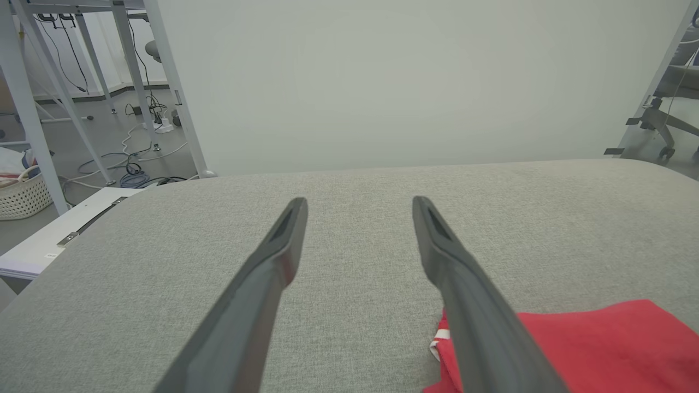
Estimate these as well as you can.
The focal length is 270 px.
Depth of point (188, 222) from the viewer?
35.1 centimetres

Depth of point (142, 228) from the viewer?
34.6 centimetres

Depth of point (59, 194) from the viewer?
84.8 centimetres

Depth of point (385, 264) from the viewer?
28.1 centimetres

